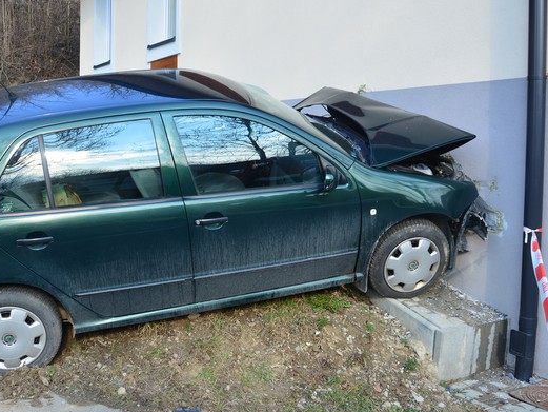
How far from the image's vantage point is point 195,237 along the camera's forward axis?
3.84 meters

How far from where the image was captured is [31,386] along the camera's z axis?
3648 millimetres

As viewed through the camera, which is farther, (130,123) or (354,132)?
(354,132)

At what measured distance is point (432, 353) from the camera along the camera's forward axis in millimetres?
4273

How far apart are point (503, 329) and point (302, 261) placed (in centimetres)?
163

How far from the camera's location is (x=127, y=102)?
388 cm

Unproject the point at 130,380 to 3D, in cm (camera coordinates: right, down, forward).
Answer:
(-89, 109, 382)

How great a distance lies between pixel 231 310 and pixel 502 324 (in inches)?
77.8

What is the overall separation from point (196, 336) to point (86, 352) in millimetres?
724

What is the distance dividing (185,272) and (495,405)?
2.20 meters

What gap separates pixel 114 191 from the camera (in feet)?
12.2

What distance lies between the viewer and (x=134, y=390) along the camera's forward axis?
3.76 m

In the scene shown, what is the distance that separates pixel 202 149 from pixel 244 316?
1248 mm

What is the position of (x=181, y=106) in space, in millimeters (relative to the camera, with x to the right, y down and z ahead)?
(-599, -640, 3942)

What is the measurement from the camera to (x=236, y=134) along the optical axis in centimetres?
409

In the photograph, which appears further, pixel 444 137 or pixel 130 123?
pixel 444 137

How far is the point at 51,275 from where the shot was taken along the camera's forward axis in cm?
360

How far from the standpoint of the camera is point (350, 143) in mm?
4650

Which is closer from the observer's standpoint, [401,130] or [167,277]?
[167,277]

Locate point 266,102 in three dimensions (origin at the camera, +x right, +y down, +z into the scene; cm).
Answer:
(-6, -78, 463)

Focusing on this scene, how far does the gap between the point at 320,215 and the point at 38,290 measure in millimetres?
1859
